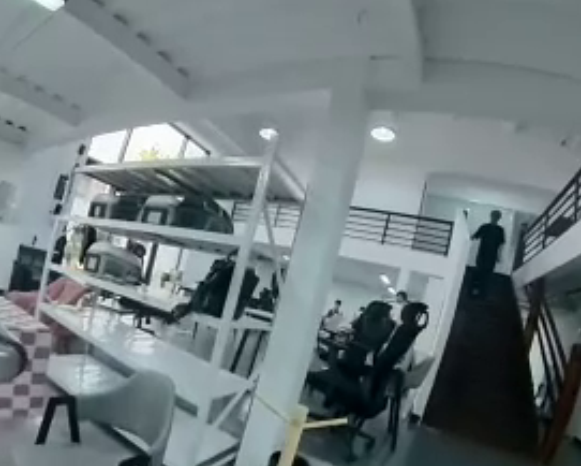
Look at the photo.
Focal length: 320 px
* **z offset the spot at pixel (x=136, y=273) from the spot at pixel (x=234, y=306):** 0.76 m
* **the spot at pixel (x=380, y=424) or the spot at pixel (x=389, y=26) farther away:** the spot at pixel (x=380, y=424)
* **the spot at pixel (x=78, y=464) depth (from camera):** 0.82 m
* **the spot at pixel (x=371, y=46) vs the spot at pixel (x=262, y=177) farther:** the spot at pixel (x=371, y=46)
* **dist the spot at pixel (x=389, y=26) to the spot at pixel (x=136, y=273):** 2.39 m
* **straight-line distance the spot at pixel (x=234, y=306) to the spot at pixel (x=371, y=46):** 1.87 m
